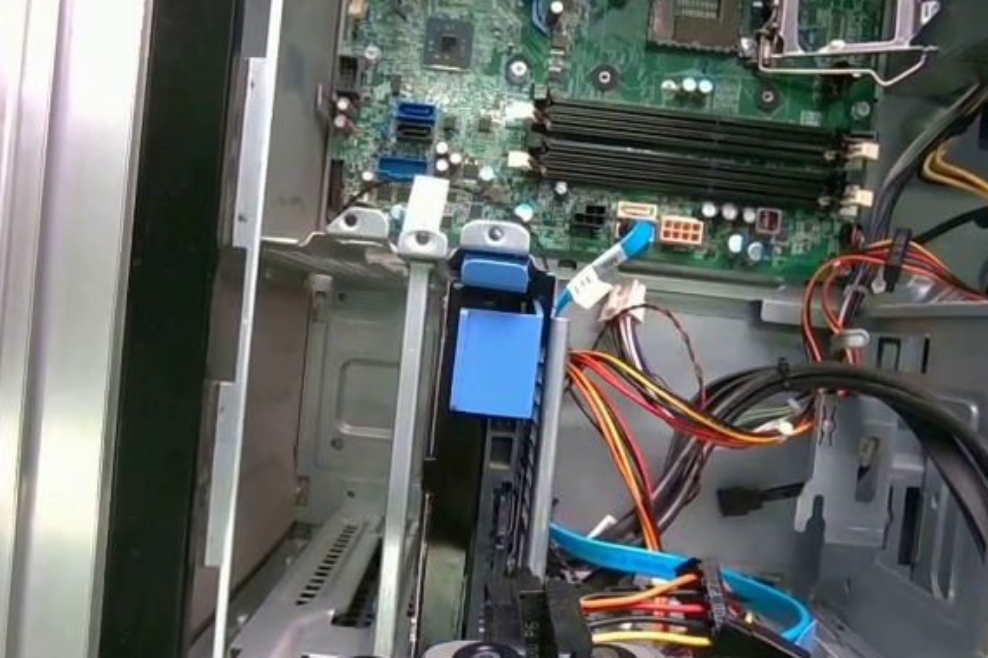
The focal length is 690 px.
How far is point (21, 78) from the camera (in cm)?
32.7
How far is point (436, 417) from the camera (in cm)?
17.8
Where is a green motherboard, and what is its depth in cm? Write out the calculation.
Location: (476, 30)
Edge pixels: (334, 98), (874, 98)
Size in the image = 874 - 334 = 540 px
True size ≈ 24.7 cm
Depth = focal length × true size / size in the image = 690 × 24.7 / 540 = 31.6 cm
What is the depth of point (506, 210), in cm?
31.3
